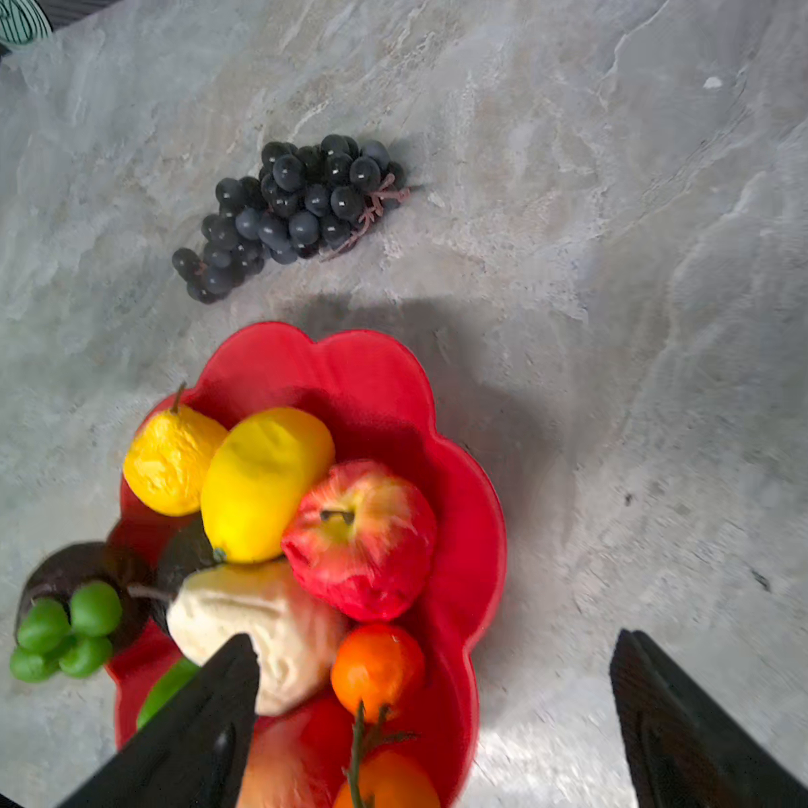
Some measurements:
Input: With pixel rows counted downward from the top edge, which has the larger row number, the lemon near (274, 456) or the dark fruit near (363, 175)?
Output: the lemon
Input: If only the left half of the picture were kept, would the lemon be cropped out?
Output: no
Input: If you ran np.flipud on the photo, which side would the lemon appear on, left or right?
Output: left
